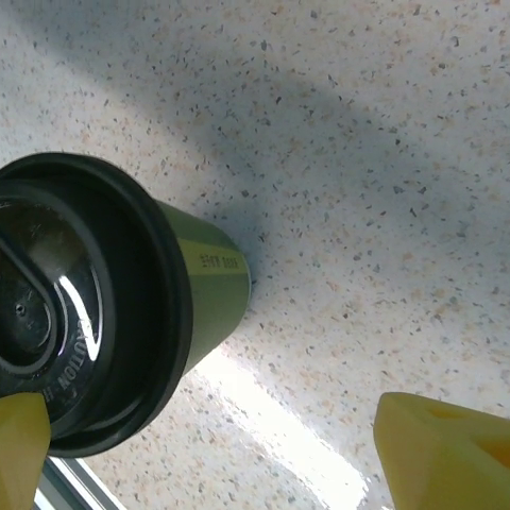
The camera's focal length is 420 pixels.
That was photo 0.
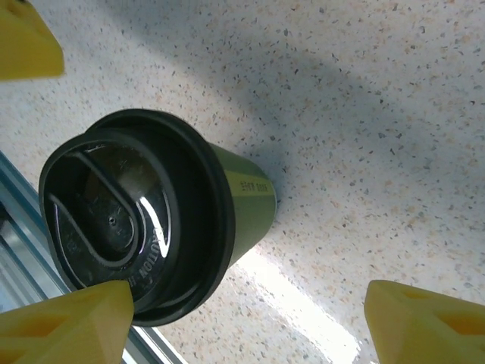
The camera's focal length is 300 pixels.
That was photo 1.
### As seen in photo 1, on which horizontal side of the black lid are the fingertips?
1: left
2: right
2

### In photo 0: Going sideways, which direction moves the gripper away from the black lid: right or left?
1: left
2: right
2

